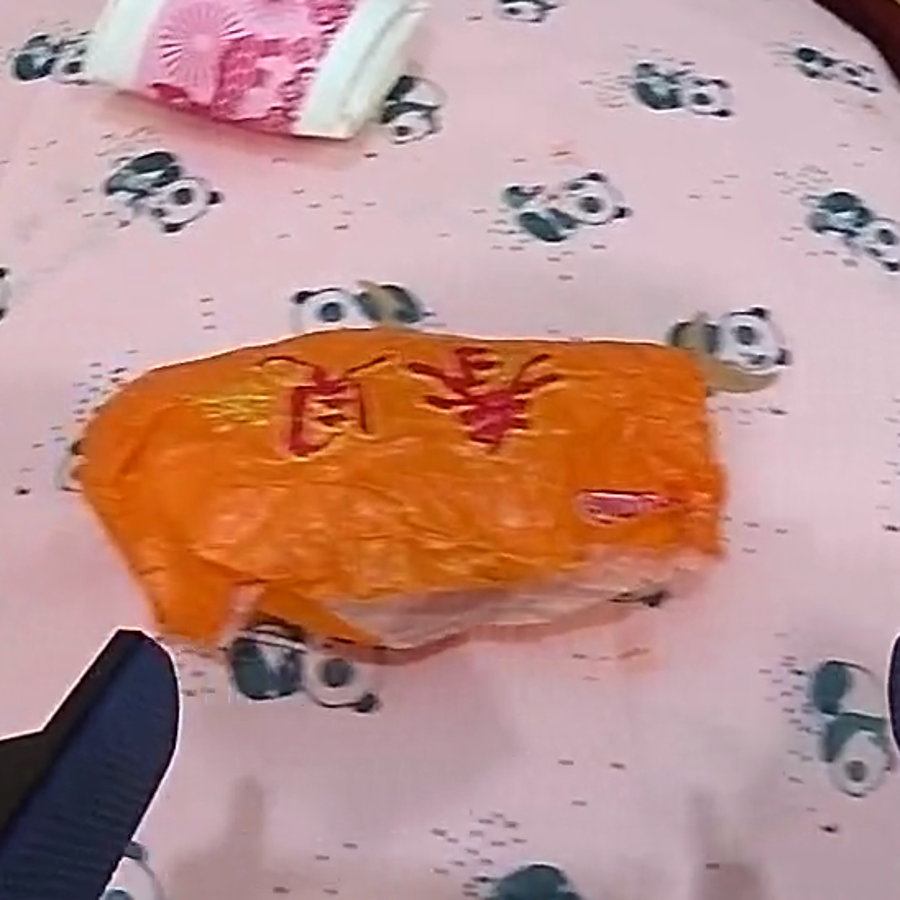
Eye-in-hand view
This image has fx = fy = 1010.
Estimate the actual length of the orange wrapper.
=> Approximately 14.2 centimeters.
